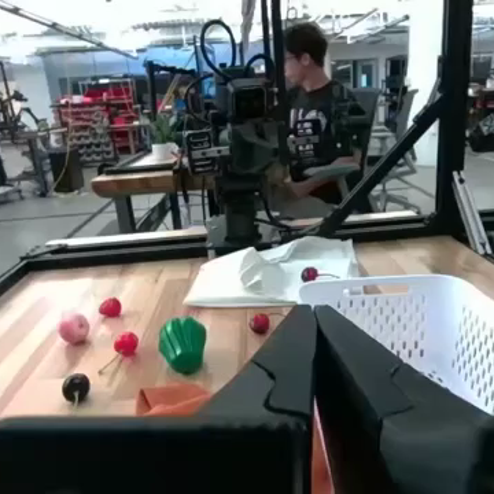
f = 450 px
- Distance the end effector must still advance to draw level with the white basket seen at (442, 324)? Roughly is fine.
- 26 centimetres
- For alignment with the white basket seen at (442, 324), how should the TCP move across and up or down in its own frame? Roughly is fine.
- Right 14 centimetres / down 14 centimetres
